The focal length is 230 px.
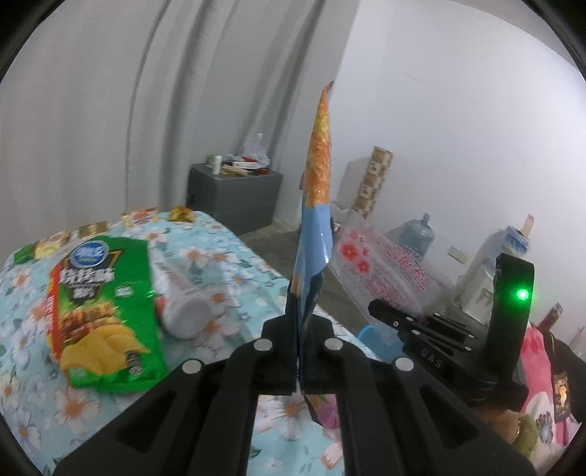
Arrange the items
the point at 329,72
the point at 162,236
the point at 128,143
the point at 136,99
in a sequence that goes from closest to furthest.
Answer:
1. the point at 162,236
2. the point at 136,99
3. the point at 128,143
4. the point at 329,72

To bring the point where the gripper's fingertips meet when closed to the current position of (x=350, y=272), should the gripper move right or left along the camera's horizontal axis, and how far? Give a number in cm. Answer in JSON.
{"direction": "right", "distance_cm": 6.6}

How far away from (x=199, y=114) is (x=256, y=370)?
133.3 cm

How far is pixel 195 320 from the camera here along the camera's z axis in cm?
23.1

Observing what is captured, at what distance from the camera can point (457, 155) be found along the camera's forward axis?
1268mm

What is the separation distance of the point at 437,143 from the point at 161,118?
71.50 inches

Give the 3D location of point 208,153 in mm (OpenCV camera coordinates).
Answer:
(-527, -572, 1241)

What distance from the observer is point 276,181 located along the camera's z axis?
1.448m

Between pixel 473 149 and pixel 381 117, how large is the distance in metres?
0.798

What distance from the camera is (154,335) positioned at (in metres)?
0.178

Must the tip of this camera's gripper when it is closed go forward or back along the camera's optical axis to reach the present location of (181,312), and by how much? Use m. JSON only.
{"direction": "forward", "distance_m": 0.078}

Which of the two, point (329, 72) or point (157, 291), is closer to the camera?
point (157, 291)

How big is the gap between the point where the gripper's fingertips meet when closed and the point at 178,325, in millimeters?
160

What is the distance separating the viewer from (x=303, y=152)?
1481 mm

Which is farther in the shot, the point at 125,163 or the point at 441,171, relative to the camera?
the point at 441,171

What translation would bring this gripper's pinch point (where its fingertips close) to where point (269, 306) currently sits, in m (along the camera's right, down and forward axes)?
(-0.035, 0.055, 0.194)

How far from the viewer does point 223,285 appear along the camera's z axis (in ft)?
1.108

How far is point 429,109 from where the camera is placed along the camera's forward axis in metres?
1.283

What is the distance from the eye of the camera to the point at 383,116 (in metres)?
1.518

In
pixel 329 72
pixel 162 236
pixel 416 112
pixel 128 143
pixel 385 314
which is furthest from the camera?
pixel 416 112

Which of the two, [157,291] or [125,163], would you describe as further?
[125,163]

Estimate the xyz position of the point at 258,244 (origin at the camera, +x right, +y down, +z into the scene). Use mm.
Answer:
(-219, -7, 1388)

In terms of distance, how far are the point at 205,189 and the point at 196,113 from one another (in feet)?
1.392

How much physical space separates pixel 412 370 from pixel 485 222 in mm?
1889

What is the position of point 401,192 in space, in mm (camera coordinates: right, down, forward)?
(857, -425, 1607)

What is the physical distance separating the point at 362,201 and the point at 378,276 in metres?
1.565

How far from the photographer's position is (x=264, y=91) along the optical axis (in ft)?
4.148
